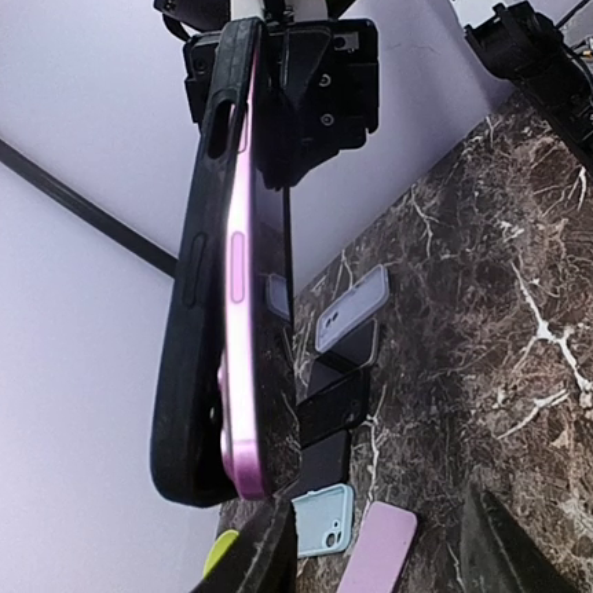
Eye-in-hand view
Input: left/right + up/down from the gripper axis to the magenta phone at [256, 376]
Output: left 28 mm and up 22 mm
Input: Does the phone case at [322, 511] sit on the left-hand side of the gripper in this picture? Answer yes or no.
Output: yes
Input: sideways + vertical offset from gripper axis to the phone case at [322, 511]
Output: left 54 mm and down 353 mm
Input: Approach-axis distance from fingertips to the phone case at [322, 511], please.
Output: 257 mm
